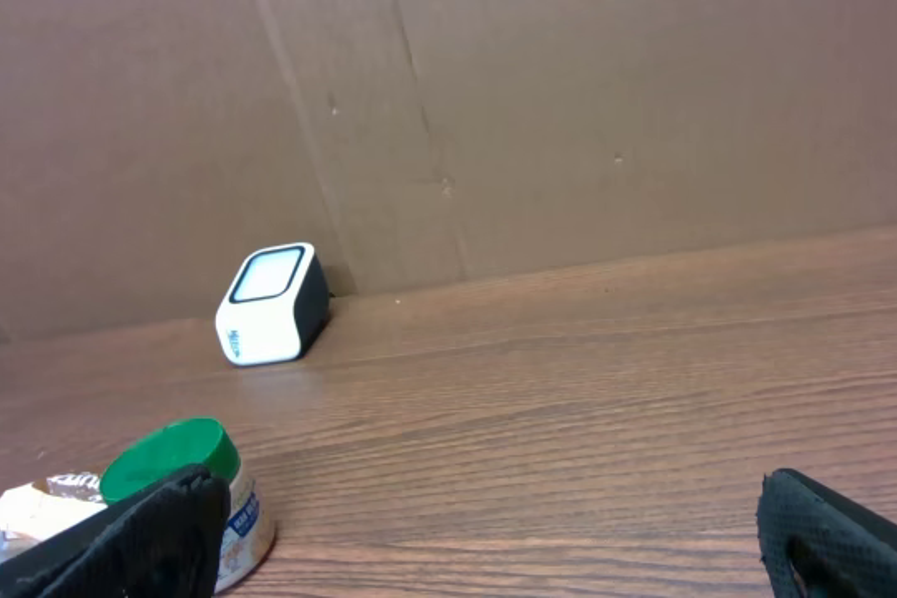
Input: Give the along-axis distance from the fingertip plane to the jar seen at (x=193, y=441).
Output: around 0.175 m
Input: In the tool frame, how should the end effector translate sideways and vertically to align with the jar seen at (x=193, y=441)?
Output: left 0.182 m; down 0.134 m
